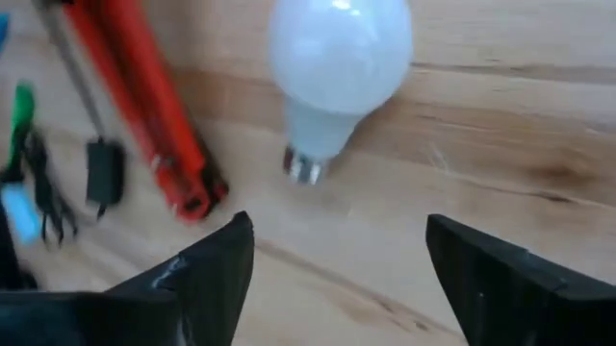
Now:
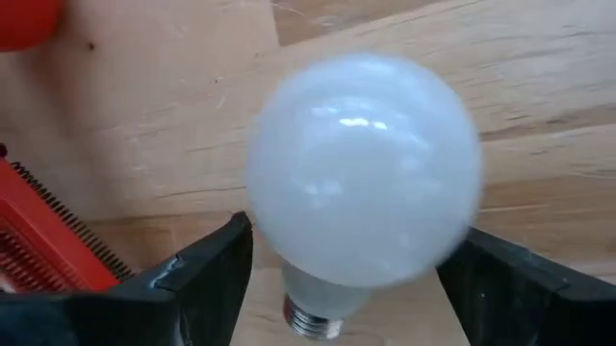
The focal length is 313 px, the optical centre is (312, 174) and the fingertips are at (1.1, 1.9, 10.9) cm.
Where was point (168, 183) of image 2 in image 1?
[232, 50]
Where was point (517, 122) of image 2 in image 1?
[492, 63]
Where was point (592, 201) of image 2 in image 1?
[521, 135]
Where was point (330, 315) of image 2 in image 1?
[315, 153]
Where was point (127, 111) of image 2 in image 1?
out of view
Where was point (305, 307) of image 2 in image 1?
[298, 145]
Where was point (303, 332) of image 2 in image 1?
[297, 174]
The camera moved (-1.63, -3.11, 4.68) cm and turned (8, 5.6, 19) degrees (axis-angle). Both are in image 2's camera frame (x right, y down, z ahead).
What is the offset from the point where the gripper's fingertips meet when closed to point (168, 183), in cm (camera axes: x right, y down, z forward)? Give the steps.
Match in image 1: (232, 50)
Lens distortion: small
With the camera's turn undone = (232, 50) rotated by (-8, -5.6, -19) degrees = (173, 131)
Parallax in y = 131 - 183 = -52 px
Pixels from centre = 131 - 174 = -43 px
Depth = (focal length × move down - pixels from centre × move ahead) / parallax = (313 × (-3.11) - (-43) × 4.68) / (-52) = (-973.43 - (-201.24)) / (-52) = -772.19 / (-52) = 14.8 cm
Right of the camera = (x - centre x) × depth / focal length = (168 - 312) × 14.8 / 313 = -6.8 cm
Down from the camera = (y - centre y) × depth / focal length = (183 - 174) × 14.8 / 313 = 0.4 cm
Offset = (right, down, depth) - fingertips = (-6.8, 0.4, 14.8) - (1.1, 1.9, 10.9) = (-7.9, -1.5, 3.9) cm
Between the fingers? no
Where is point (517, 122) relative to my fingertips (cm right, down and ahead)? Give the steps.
Match in image 1: (492, 63)
Lens distortion: small
With the camera's turn undone = (492, 63) rotated by (-8, -5.6, -19) degrees = (412, 71)
Parallax in x = 412 - 517 = -105 px
Pixels from centre = 412 - 312 = 100 px
Depth = (focal length × move right - pixels from centre × move ahead) / parallax = (313 × (-1.63) - 100 × 4.68) / (-105) = (-510.19 - 468) / (-105) = -978.19 / (-105) = 9.3 cm
Right of the camera = (x - centre x) × depth / focal length = (517 - 312) × 9.3 / 313 = 6.1 cm
Down from the camera = (y - centre y) × depth / focal length = (122 - 174) × 9.3 / 313 = -1.5 cm
Offset = (right, down, depth) - fingertips = (6.1, -1.5, 9.3) - (1.1, 1.9, 10.9) = (5.0, -3.4, -1.6) cm
Between the fingers? no
